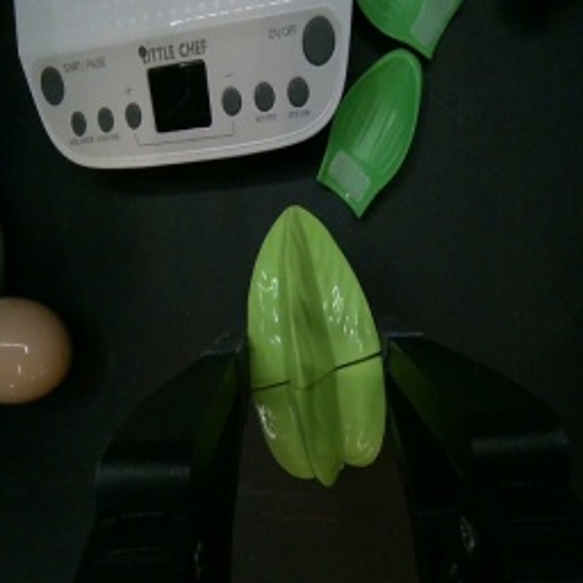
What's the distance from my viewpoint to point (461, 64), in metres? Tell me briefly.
The depth of point (461, 64) is 0.15 m.

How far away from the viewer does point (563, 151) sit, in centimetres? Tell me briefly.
Seen from the camera, point (563, 151) lies at a depth of 14 cm.

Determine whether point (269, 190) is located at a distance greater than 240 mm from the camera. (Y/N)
N

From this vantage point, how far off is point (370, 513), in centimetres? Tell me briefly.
The depth of point (370, 513) is 17 cm.

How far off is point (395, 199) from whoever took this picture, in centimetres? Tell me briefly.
Along the camera's viewing axis, point (395, 199) is 16 cm out.

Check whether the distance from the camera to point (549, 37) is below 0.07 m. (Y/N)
N

